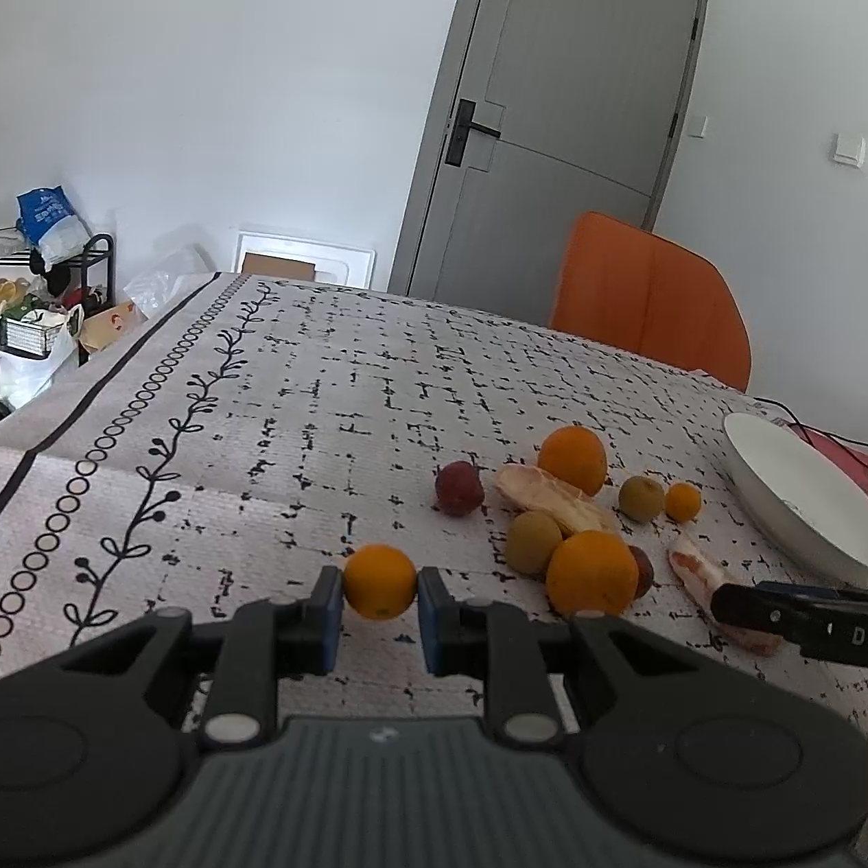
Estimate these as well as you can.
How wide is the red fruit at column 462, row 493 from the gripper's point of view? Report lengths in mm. 21mm.
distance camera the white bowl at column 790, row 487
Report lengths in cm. 34.8cm.
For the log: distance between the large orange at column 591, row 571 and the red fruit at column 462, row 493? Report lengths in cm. 7.2cm.
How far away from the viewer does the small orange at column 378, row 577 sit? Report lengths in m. 0.145m.
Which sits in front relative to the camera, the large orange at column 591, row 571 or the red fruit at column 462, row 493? The large orange.
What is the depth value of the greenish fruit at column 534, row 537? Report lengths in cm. 20.9cm.
